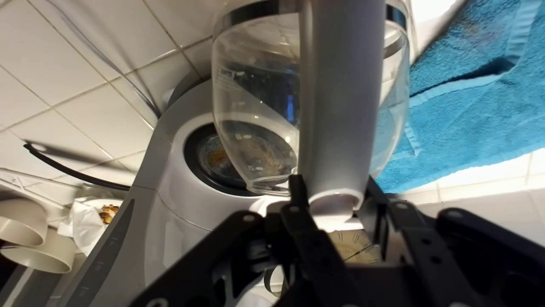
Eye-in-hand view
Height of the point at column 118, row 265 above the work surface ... 20.2cm
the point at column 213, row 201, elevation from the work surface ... 7.8cm
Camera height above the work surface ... 29.4cm
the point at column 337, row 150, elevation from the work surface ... 19.6cm
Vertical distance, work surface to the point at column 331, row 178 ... 20.4cm
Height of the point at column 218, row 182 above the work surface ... 6.2cm
